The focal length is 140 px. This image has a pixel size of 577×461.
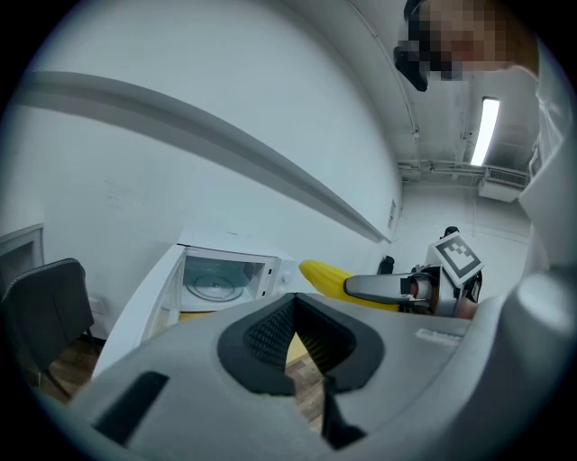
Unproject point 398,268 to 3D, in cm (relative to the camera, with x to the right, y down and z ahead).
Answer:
(241.5, 87.8, 253.2)

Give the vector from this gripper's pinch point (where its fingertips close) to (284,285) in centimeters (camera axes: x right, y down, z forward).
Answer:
(-3.4, 18.8, 44.9)

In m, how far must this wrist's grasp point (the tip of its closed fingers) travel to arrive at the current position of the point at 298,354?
0.443

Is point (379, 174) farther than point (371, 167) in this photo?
Yes

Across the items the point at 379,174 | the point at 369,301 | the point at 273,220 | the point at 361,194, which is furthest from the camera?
the point at 379,174

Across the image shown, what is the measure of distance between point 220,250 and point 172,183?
48.0 centimetres

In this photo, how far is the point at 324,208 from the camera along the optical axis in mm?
1221

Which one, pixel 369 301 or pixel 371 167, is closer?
pixel 369 301

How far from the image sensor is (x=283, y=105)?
0.627 m

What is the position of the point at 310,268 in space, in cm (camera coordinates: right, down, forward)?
(3.2, 6.2, 21.0)

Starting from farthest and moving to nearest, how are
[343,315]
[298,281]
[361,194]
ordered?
[361,194] > [298,281] > [343,315]

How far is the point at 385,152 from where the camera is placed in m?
1.716

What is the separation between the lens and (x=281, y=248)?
1012 millimetres

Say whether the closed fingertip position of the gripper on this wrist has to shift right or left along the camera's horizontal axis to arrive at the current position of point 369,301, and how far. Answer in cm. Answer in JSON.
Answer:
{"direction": "right", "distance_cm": 8.7}

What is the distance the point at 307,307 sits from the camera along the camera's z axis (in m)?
0.090

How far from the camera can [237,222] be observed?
776 millimetres

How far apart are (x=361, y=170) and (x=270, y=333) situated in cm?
159.0

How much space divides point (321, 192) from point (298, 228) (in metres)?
0.364

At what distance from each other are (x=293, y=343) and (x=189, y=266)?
22.39 inches

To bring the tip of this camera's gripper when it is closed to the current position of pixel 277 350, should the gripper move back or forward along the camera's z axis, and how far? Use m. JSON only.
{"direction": "back", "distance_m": 0.033}

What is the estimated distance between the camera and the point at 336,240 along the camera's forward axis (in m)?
1.452

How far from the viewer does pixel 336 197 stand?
111.3cm

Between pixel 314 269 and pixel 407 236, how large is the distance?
351.5 centimetres

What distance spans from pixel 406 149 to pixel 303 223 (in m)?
2.588

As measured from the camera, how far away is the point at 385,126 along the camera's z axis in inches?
63.12

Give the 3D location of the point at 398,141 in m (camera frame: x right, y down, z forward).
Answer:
(1.891, -1.555, 1.770)
